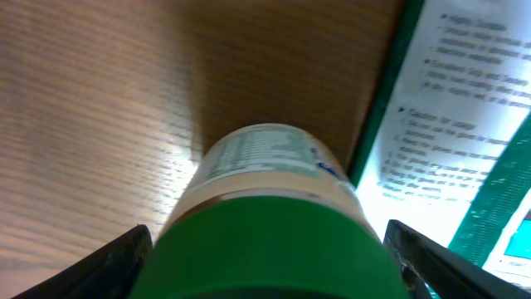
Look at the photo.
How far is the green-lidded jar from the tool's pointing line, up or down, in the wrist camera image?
3.4 centimeters up
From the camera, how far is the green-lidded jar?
5.2 centimeters
